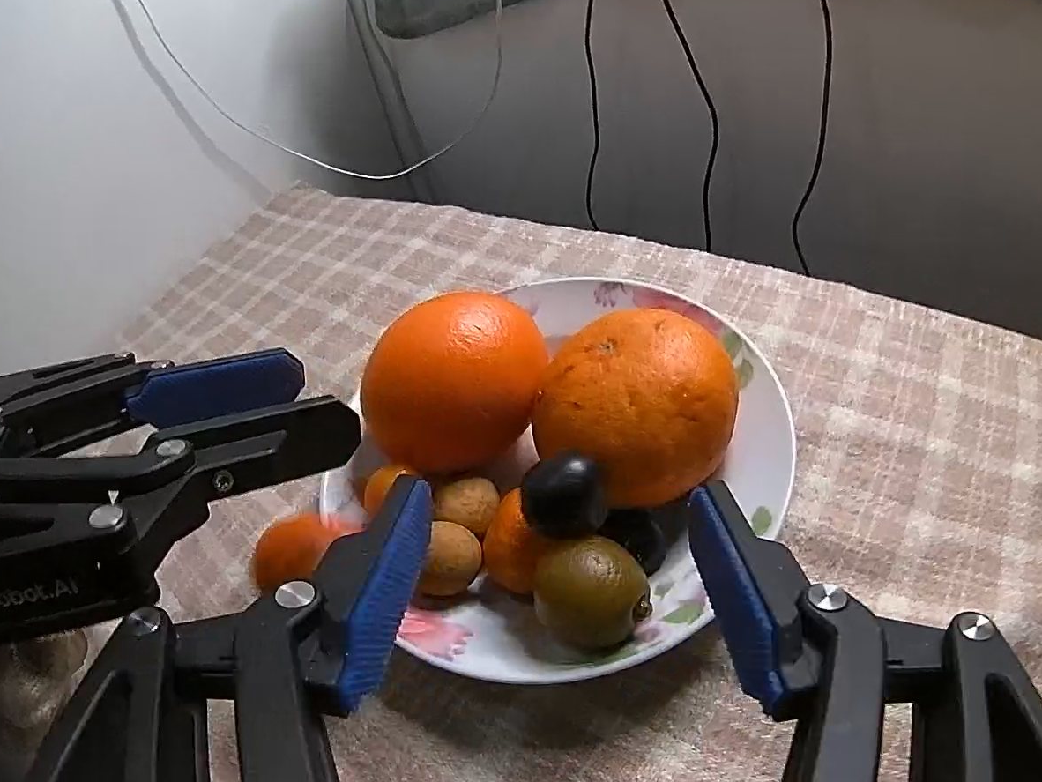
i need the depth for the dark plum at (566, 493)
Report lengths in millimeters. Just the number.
147
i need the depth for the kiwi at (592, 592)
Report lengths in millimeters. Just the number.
134
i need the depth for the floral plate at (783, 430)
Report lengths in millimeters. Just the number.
176
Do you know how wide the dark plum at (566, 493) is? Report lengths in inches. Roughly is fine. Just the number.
1
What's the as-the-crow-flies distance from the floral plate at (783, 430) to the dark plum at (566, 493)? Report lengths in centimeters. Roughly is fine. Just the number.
8
